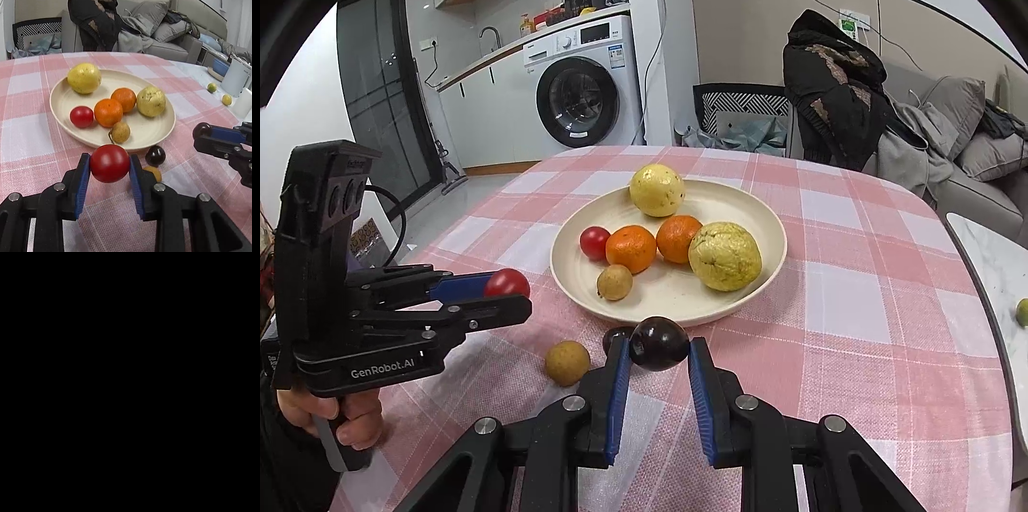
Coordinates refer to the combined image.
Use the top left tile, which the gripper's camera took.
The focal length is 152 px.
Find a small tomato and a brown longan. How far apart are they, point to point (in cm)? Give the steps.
Small tomato: at (82, 116), depth ~ 18.7 cm
Brown longan: at (121, 132), depth ~ 17.9 cm
Gap across the image ~ 5.1 cm
Depth gap = 18.7 - 17.9 = 0.8 cm
Straight-line distance = sqrt(gap across the image**2 + depth gap**2) = sqrt(5.1**2 + 0.8**2) = 5.2 cm
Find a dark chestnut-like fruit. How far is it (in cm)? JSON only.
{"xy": [154, 155], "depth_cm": 17.0}
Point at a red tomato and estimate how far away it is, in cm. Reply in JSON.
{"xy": [109, 163], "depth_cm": 10.8}
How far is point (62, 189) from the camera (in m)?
0.076
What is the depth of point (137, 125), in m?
0.226
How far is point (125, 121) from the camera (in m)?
0.228
